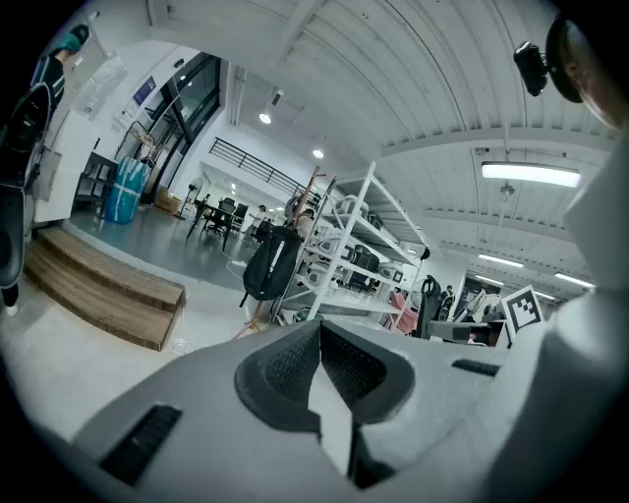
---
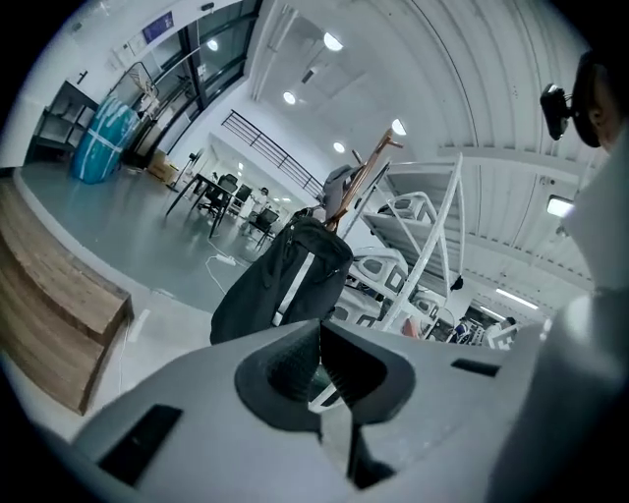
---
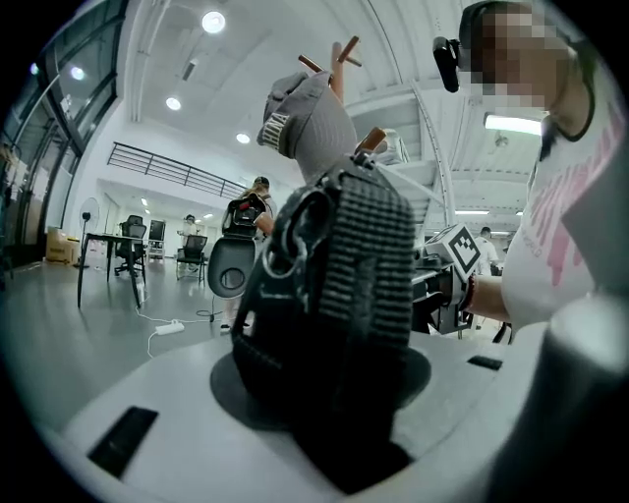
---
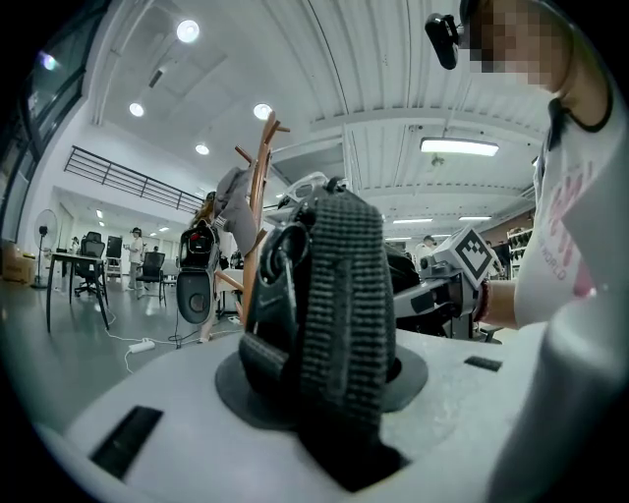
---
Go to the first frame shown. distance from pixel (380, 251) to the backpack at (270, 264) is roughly 187cm
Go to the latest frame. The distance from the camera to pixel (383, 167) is 239cm.
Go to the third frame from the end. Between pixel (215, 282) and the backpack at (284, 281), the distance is 106cm.
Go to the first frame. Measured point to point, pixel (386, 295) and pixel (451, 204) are 228cm apart.
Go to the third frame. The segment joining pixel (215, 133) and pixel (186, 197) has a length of 254cm.
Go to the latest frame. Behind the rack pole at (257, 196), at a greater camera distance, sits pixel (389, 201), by 325cm.
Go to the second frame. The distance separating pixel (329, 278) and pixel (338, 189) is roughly 33cm.
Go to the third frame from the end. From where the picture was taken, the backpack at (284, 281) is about 46cm away.
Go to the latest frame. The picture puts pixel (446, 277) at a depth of 16cm.
